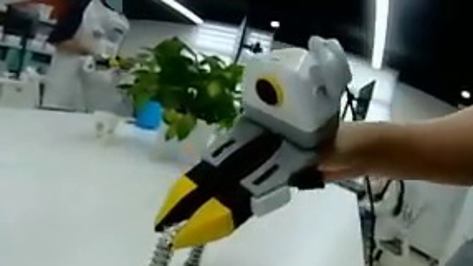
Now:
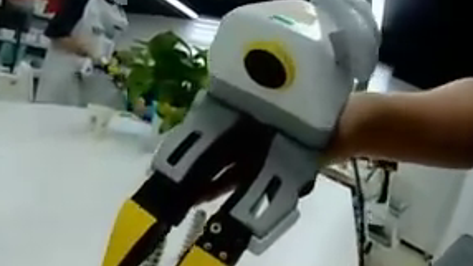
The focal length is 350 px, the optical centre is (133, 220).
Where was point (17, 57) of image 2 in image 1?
[23, 63]
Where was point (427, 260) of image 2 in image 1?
[433, 265]
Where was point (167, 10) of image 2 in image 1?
[172, 16]
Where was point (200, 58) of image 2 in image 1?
[206, 64]
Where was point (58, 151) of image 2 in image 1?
[65, 158]
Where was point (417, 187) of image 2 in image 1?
[423, 192]
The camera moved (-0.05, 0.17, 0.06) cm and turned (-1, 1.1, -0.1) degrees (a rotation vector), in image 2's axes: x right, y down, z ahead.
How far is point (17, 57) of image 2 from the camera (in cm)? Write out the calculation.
In image 1: (23, 63)
Lens distortion: too large to triangulate
Depth by eye ≈ 362.5 cm
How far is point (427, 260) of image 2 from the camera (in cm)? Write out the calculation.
In image 1: (433, 265)
Lens distortion: too large to triangulate
Depth by eye ≈ 354.8 cm
